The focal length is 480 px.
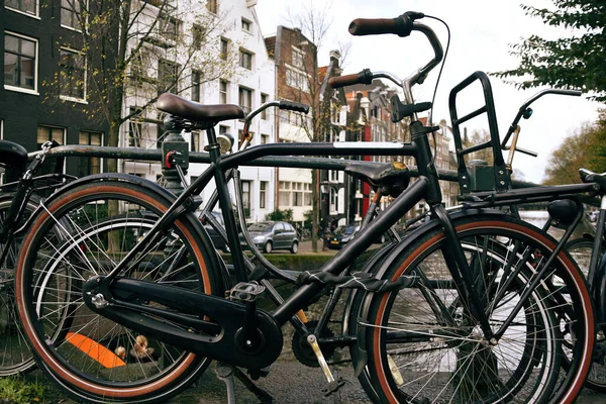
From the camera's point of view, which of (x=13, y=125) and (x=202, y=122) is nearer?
(x=202, y=122)

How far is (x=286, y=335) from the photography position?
242cm

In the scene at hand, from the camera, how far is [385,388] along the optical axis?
173 centimetres

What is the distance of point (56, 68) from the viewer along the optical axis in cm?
1803

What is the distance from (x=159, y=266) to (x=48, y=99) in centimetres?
1770

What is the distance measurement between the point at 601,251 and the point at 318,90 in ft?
68.7

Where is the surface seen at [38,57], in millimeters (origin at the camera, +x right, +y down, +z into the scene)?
(-9730, -5339, 17641)

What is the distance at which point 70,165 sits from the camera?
680 inches

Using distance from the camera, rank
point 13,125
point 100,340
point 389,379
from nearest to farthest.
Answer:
point 389,379 → point 100,340 → point 13,125

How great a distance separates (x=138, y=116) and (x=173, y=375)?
1592 centimetres

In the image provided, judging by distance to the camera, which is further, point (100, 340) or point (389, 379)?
point (100, 340)

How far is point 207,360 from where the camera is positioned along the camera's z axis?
6.23 ft

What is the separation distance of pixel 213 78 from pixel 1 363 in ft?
47.9

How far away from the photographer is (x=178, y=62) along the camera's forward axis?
1784cm

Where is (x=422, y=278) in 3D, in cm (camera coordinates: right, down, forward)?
(49, 31, 194)

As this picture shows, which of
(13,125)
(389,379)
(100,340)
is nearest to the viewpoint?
(389,379)

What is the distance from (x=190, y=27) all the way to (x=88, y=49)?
4.71 meters

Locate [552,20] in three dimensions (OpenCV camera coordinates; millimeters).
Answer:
(4295, -3115, 8227)

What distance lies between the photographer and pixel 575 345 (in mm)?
1837

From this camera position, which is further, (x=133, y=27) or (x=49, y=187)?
(x=133, y=27)

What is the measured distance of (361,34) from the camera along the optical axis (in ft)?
5.79

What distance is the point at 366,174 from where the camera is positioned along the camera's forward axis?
6.61ft

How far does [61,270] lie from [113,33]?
1501cm
